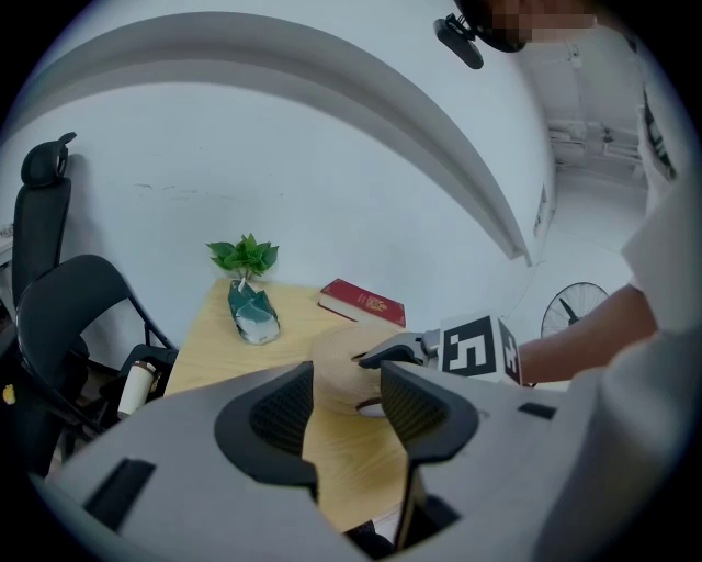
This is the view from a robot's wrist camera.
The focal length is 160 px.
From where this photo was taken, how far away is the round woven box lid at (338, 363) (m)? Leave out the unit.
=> 0.245
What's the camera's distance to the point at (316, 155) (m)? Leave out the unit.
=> 0.448
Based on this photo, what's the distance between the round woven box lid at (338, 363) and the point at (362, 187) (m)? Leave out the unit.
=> 0.560
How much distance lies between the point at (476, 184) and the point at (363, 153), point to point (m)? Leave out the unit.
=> 0.736
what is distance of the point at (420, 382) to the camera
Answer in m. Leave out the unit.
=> 0.067
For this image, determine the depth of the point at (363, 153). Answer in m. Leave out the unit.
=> 0.497
